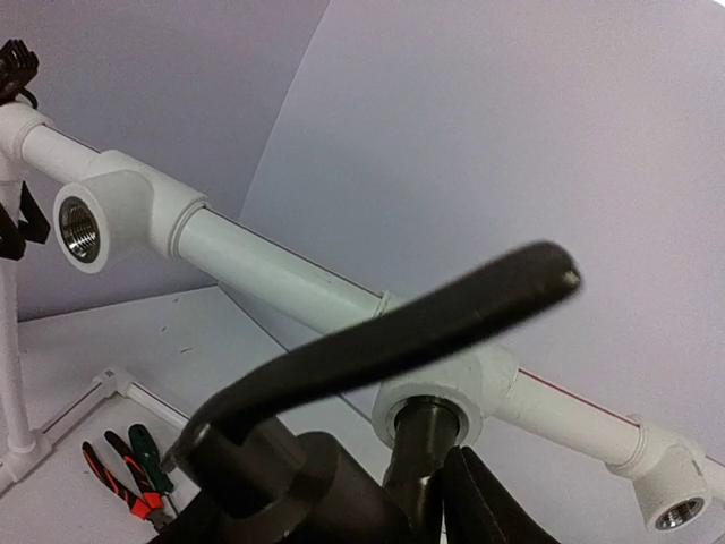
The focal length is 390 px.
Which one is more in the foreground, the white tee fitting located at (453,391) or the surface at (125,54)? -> The white tee fitting located at (453,391).
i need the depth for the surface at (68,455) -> 34.9 cm.
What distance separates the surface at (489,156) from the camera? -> 53.2 cm.
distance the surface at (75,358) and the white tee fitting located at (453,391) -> 58.4 cm.
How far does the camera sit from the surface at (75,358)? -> 47.5 cm.
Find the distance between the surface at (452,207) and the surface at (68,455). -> 62.9 cm.
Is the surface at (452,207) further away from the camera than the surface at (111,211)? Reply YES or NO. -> YES.
